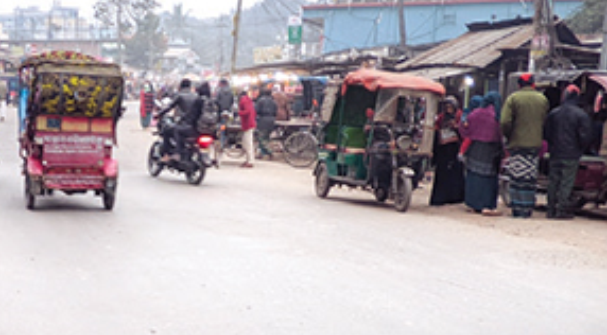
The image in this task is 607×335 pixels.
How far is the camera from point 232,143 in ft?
68.9

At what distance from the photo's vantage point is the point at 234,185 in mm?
15111

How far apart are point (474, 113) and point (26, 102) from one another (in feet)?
20.7

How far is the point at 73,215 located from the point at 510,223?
591 centimetres

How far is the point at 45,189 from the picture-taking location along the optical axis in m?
10.4

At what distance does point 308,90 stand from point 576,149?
16831mm

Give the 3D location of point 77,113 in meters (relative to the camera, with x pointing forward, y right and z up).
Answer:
(10.49, -2.92, 0.70)

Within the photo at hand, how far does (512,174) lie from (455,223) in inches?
51.7

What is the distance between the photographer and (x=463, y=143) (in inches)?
495

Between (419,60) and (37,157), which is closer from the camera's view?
(37,157)

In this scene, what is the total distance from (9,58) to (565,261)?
68495mm

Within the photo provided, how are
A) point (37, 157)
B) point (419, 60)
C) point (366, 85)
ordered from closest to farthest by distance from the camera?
point (37, 157) → point (366, 85) → point (419, 60)

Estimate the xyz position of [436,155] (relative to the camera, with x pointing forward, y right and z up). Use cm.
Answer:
(1334, 202, 18)

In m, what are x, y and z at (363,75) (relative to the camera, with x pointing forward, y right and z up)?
(12.85, 0.89, 1.40)

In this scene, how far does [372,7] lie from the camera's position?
4321 centimetres

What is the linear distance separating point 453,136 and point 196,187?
4.32m

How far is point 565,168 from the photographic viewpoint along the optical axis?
40.0ft

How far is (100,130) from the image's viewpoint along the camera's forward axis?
10.6 metres

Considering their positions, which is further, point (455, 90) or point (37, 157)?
point (455, 90)

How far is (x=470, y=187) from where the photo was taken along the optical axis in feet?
42.2

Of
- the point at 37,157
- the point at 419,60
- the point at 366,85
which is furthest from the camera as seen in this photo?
the point at 419,60

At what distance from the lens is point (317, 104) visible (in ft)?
81.8

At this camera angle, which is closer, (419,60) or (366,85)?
(366,85)
